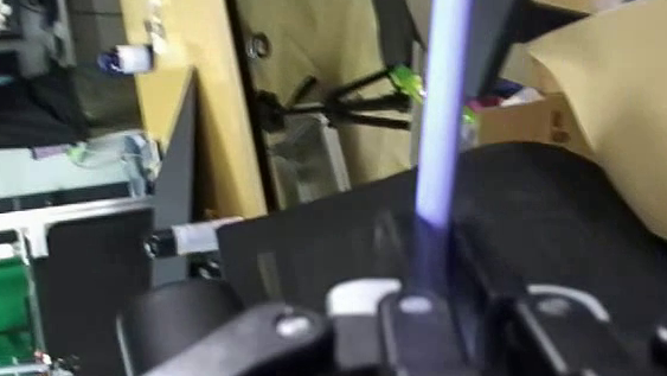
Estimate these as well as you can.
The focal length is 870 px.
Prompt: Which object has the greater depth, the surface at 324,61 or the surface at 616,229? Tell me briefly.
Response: I think the surface at 324,61.

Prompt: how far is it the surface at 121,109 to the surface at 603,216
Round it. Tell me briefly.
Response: It comes to 2.47 m.

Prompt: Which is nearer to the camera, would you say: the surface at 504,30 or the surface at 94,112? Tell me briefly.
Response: The surface at 504,30 is closer to the camera.

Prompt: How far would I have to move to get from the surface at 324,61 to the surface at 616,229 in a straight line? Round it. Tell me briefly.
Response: They're about 2.12 m apart.

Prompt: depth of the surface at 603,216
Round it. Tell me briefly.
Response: Roughly 1.10 m.

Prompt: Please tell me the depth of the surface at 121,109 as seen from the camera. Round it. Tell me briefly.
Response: Estimated at 3.27 m.

